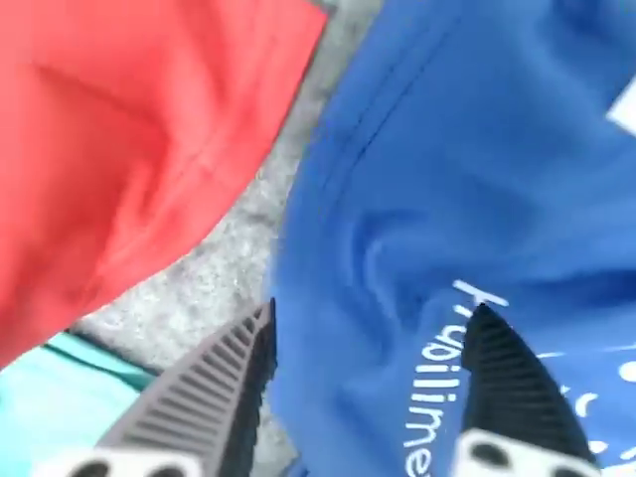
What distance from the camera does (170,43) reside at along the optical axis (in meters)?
0.11

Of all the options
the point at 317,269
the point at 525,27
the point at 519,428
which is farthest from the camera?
the point at 317,269

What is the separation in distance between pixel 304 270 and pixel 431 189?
0.05 metres

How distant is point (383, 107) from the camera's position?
0.438 ft

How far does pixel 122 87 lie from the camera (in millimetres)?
104

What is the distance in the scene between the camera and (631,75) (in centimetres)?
13.1

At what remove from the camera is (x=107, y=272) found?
13.6 cm

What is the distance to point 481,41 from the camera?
12.7 cm

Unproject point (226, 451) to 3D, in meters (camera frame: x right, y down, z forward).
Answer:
(-0.016, 0.037, 0.078)

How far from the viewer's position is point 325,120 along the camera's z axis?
13.5 cm

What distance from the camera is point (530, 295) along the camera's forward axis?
148mm

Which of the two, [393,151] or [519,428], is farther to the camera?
[393,151]

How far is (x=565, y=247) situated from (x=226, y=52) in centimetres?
11.7

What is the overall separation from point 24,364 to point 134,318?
1.66 inches

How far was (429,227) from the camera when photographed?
0.460 feet

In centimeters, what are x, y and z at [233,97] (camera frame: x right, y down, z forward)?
(-2.2, -3.8, 12.0)

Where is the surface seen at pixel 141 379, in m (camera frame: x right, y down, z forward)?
(-0.065, 0.052, 0.166)

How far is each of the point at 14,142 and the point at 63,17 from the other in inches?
1.09

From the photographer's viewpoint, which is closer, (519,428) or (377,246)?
(519,428)

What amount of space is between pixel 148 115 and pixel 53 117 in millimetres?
23

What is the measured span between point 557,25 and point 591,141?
3.6cm

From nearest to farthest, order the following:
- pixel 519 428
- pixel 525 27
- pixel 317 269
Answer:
pixel 519 428
pixel 525 27
pixel 317 269

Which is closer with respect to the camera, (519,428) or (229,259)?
(519,428)
